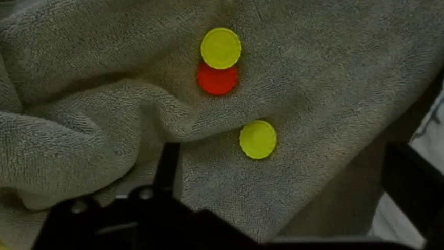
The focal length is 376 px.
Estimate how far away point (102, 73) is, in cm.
27.7
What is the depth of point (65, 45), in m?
0.258
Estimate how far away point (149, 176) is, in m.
0.311
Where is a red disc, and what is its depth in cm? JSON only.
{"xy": [217, 81], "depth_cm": 29.8}
